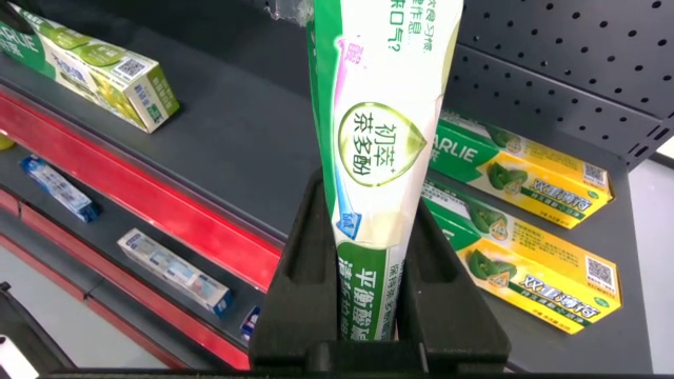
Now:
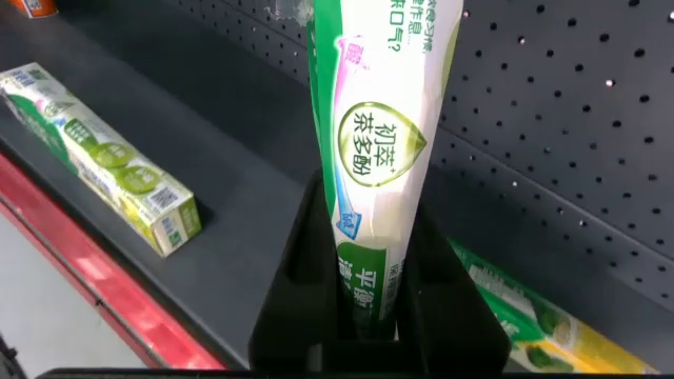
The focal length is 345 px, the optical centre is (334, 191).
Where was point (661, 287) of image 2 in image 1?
[605, 130]
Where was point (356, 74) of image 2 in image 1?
on the gripper
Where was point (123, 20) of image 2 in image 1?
out of view
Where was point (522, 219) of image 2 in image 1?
[477, 94]
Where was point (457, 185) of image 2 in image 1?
hidden
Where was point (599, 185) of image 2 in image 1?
[535, 38]
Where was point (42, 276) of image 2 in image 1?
[23, 279]
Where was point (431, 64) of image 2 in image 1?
on the gripper
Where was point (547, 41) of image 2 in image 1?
out of view
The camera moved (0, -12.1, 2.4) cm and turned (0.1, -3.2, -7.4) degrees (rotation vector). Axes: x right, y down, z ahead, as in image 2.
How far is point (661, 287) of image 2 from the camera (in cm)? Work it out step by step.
Same point in image 1: (605, 130)
Lens distortion: small
Corrected for the turn = (605, 130) rotated by (-0.1, 3.2, 7.4) degrees = (643, 166)
Parallax in y = 166 - 287 = -121 px
Pixels from centre = 166 - 191 = -25 px
Depth = (focal length × move down - pixels from centre × move ahead) / parallax = (345 × (-12.1) - (-25) × 2.4) / (-121) = (-4174.5 - (-60)) / (-121) = -4114.5 / (-121) = 34.0 cm
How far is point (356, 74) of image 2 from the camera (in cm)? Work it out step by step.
Same point in image 1: it moves with the camera, so can't triangulate
Depth by eye ≈ 5.9 cm
